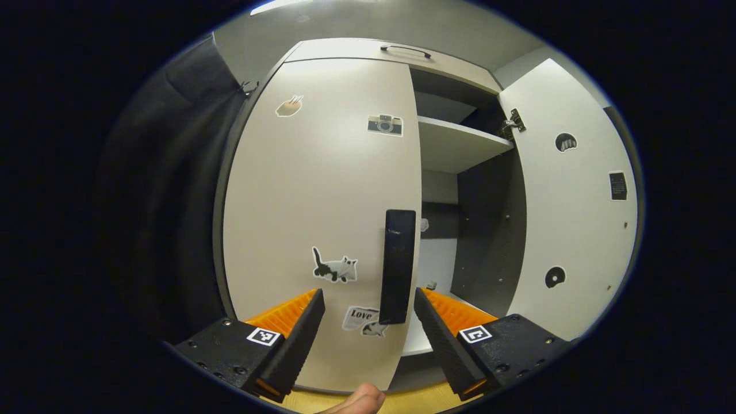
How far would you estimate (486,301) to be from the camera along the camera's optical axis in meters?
0.327

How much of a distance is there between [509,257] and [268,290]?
429 millimetres

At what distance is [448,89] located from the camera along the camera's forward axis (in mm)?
305

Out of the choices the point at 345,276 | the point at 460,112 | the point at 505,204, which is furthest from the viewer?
the point at 460,112

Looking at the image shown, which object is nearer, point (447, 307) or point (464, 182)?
point (447, 307)

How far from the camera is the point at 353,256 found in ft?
0.646

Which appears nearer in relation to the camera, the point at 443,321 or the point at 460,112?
the point at 443,321

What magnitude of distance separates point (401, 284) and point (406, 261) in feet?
0.093

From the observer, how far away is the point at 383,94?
221 millimetres

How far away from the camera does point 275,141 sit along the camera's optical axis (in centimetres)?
19.8

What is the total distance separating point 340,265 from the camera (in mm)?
195

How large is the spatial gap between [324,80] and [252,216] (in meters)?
0.249

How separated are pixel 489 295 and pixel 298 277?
42.3 cm

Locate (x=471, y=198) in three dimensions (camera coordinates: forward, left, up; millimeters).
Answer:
(454, -291, 34)

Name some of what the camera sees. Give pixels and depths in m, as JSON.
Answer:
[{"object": "shoe cabinet", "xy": [454, 149], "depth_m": 0.349}]

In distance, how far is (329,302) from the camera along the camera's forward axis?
191 millimetres

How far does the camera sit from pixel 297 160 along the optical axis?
7.85 inches

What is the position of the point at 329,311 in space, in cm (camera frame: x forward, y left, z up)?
(19.0, 4.7, -14.2)
